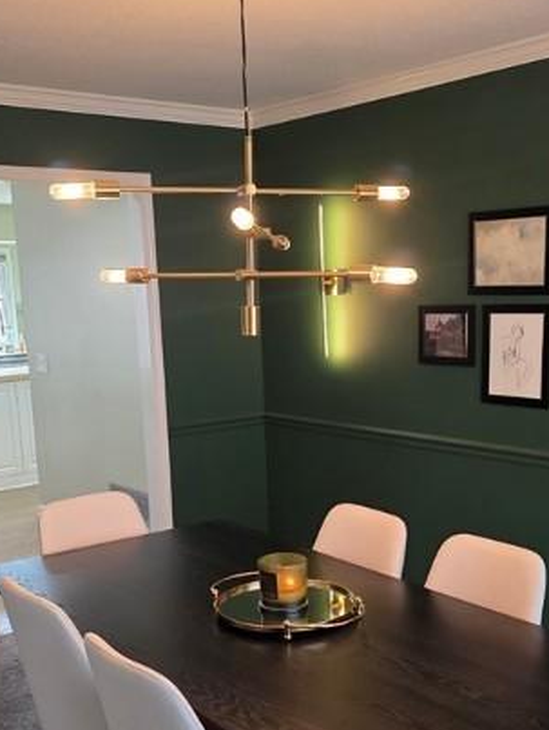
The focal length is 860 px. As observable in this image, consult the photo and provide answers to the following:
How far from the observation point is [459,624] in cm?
214

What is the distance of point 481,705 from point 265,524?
3.28 metres

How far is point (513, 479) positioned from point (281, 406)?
1585mm

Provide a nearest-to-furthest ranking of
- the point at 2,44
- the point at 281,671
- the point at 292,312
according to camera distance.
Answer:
the point at 281,671, the point at 2,44, the point at 292,312

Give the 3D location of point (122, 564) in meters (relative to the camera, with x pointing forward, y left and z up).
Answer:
(2.75, 0.49, -0.65)

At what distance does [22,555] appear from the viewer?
16.9ft

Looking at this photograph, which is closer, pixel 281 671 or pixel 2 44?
pixel 281 671

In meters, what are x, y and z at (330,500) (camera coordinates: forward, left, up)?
(4.52, -0.30, -0.73)

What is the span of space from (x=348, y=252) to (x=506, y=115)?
103 cm

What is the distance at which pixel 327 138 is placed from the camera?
438cm

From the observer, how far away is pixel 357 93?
4.14 meters

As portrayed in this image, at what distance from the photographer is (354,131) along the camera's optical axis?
4.22 meters

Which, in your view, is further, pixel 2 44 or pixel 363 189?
pixel 2 44

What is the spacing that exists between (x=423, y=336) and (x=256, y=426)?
1.34 metres

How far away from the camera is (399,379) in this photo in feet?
13.4

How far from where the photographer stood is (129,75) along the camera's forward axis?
3778 mm

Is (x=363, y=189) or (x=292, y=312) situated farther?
(x=292, y=312)

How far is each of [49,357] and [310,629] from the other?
3975 mm

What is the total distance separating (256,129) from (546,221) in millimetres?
1931

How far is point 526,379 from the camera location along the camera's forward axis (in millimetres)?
3502

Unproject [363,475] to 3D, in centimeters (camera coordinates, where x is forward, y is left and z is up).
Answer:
(430, -45, -56)

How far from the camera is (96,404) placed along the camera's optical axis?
17.7 ft

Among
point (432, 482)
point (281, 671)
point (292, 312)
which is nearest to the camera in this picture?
point (281, 671)
